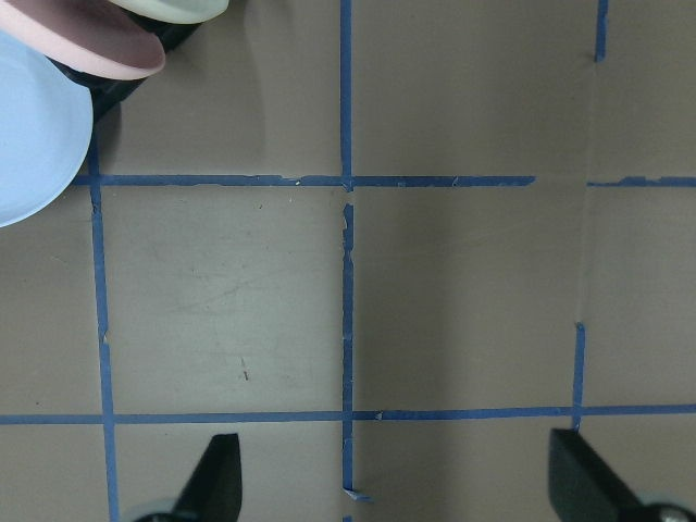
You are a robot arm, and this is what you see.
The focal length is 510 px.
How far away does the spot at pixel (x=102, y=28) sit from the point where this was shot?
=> 36.2 centimeters
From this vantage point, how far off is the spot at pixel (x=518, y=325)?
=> 52.3 centimeters
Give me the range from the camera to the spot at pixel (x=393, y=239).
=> 50.0 centimeters
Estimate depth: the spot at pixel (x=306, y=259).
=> 50.0 centimeters
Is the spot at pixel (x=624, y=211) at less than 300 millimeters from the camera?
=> nope
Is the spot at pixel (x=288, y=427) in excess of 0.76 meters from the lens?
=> nope
